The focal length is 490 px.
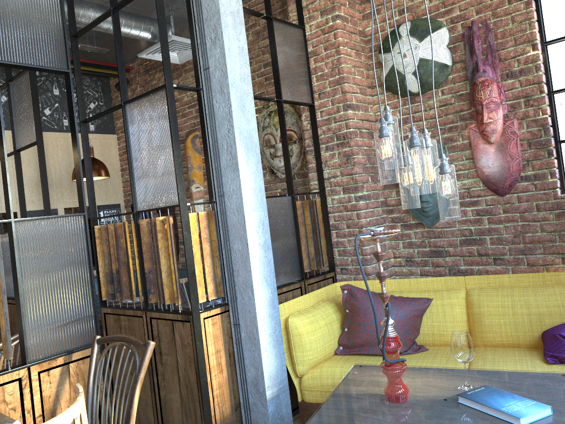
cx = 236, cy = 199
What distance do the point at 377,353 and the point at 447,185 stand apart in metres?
1.40

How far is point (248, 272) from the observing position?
267 centimetres

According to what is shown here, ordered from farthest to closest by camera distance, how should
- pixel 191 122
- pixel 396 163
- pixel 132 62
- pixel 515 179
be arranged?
pixel 132 62 > pixel 191 122 > pixel 515 179 > pixel 396 163

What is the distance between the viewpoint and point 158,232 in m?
2.78

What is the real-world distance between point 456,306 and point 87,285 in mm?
2197

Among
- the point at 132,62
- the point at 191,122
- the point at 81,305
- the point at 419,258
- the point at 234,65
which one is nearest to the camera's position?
the point at 81,305

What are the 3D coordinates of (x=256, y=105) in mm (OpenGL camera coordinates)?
(185, 877, -4550)

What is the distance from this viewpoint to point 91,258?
7.30 feet

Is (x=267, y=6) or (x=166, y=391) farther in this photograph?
(x=267, y=6)

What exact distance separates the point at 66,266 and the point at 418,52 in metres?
2.66

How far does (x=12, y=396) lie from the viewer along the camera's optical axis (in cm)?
193

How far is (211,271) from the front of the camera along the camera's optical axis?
277cm

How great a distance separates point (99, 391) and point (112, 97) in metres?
4.86

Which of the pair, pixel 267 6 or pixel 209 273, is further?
pixel 267 6

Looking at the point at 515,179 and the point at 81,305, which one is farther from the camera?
the point at 515,179

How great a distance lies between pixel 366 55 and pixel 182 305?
7.67ft

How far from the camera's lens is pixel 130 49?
5494 mm

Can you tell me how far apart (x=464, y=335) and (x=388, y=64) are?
7.10ft

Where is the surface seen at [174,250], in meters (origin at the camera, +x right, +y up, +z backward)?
(-0.35, -0.29, -2.74)

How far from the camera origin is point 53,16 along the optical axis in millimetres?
2234

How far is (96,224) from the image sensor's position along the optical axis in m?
3.32

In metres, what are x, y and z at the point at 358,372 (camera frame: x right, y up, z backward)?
(0.59, -0.83, -2.34)

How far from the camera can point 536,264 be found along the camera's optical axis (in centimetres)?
304
